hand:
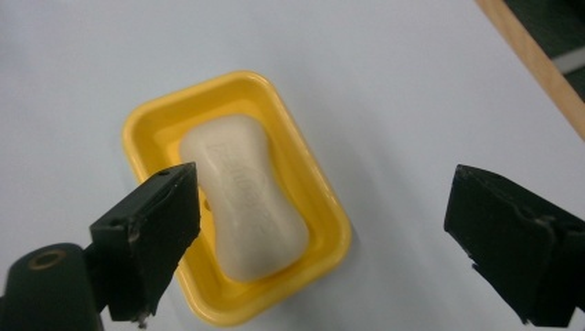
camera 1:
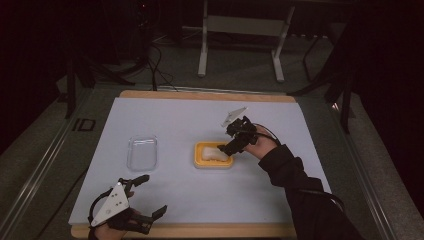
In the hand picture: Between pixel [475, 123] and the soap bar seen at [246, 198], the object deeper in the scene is pixel [475, 123].
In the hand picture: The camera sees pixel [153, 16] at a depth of 23 cm.
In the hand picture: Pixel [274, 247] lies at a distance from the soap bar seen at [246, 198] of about 3 cm.
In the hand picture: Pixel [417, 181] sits 22 cm from the camera.
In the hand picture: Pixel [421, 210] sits 22 cm from the camera.
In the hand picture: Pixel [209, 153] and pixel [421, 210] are 16 cm apart.
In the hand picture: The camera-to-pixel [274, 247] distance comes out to 15 cm.
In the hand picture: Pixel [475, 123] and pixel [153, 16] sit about 27 cm from each other.
